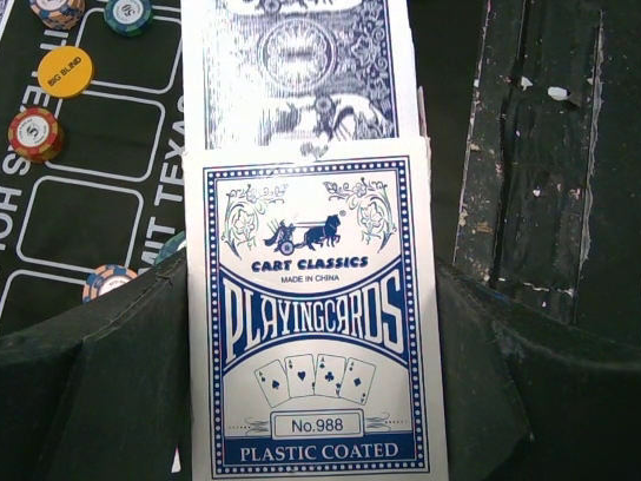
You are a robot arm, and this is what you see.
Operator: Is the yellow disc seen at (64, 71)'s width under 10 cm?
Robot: yes
